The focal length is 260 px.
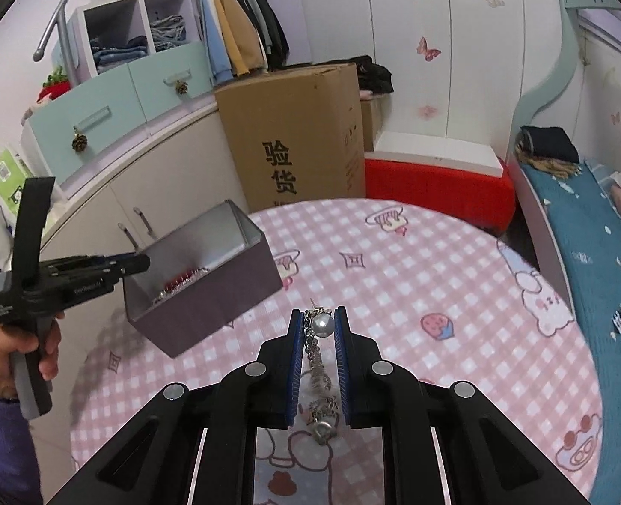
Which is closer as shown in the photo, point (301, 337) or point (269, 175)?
point (301, 337)

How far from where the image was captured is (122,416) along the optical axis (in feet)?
0.57

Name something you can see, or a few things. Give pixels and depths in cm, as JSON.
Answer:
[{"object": "table", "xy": [428, 270], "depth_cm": 25.1}, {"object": "tin", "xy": [200, 287], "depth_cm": 20.6}]

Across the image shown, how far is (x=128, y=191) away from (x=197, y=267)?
53.5cm

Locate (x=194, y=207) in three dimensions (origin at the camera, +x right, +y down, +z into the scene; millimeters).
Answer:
(-415, -160, 880)

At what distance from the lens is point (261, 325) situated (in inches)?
9.38

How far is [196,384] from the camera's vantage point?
200 millimetres

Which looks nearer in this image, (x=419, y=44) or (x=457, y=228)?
(x=457, y=228)

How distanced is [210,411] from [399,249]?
0.827 feet

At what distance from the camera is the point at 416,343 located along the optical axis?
0.20 metres

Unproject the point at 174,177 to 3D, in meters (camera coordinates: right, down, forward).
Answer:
(-0.447, -0.244, 0.763)

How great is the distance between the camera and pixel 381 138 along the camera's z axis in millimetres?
1281

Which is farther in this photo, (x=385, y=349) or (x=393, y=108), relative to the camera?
(x=393, y=108)

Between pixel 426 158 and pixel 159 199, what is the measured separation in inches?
43.36

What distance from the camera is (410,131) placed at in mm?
1299

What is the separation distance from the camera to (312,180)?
926 millimetres

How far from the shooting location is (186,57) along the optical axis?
2.365 feet

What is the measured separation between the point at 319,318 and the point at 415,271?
162mm
